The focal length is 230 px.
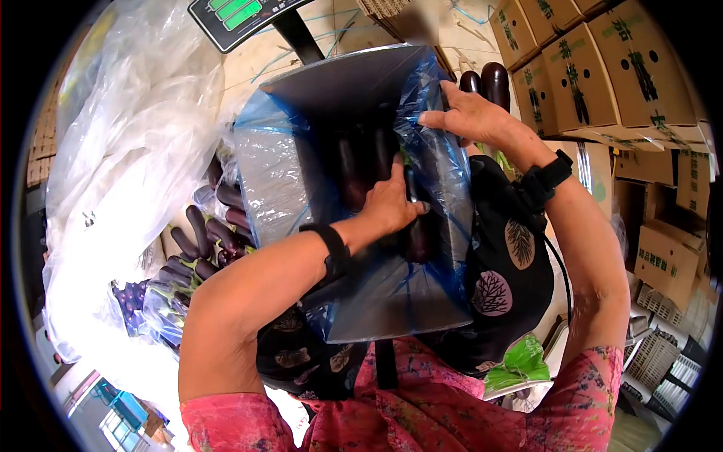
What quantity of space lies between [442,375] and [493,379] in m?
0.41

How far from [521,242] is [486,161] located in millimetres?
189

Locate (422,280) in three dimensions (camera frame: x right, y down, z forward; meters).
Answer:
(0.079, 0.073, 0.352)

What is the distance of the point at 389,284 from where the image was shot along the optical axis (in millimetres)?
363

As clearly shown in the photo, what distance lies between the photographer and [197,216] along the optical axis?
61.5 centimetres

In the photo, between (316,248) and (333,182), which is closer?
(316,248)

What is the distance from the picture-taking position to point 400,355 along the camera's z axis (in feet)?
1.13

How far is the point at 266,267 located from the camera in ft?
0.62

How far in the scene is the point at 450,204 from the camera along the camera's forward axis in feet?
0.95

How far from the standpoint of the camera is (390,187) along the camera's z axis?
32.8 centimetres

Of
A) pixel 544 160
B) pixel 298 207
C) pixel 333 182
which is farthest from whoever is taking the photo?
pixel 333 182

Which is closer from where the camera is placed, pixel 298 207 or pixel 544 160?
pixel 544 160

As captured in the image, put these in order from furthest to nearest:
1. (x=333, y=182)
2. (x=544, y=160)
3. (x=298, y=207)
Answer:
(x=333, y=182) > (x=298, y=207) > (x=544, y=160)

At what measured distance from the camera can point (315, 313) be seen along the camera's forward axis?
28.0 centimetres

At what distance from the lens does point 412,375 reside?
12.27 inches

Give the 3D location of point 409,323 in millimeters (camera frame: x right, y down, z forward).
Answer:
(45, 107, 258)

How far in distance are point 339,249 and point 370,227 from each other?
5.2 cm

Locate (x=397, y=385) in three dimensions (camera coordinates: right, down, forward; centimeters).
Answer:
(4.0, 23.5, 30.2)

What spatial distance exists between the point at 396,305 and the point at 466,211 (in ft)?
0.55

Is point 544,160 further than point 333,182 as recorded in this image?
No

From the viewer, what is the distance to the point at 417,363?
1.080 ft

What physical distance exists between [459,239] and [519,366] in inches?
26.68

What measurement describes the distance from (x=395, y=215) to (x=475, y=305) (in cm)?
15.3
